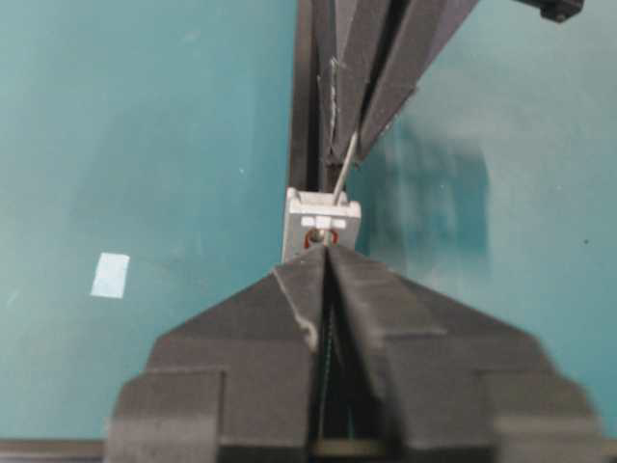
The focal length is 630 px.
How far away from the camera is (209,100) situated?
0.915ft

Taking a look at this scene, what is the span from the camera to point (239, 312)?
0.346 feet

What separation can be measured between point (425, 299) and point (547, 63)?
0.25 metres

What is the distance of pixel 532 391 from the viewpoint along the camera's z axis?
7.8 centimetres

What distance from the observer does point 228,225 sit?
0.788 feet

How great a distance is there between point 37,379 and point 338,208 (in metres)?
0.11

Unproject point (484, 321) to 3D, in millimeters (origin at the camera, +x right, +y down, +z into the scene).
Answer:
(28, 13, 99)

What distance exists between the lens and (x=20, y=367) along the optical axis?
201 millimetres

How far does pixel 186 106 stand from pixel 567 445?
0.23 metres

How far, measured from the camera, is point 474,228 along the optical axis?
0.25 m

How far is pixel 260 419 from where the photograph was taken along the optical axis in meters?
0.08

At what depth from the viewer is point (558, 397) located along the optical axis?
7.7 centimetres

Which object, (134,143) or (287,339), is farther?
(134,143)

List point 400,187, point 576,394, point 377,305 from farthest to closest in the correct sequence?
1. point 400,187
2. point 377,305
3. point 576,394

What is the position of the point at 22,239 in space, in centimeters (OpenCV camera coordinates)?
(-10.3, 0.0, 22.9)

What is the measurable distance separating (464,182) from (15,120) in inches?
7.47

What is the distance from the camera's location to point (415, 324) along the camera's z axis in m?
0.10

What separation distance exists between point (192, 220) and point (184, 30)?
0.12 metres

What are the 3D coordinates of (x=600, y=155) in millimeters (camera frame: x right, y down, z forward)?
(132, -38, 279)

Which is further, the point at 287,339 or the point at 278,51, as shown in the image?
the point at 278,51

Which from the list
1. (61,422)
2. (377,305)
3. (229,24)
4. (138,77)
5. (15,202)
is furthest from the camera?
(229,24)

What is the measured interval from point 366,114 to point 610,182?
15.4cm
